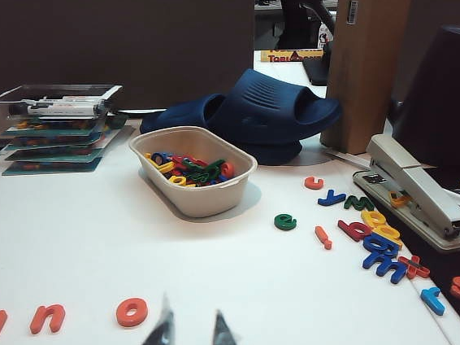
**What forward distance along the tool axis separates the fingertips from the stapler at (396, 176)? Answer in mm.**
around 294 millimetres

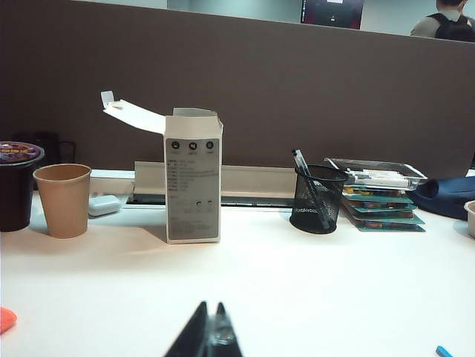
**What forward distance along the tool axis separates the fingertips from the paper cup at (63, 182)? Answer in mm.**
around 333 millimetres

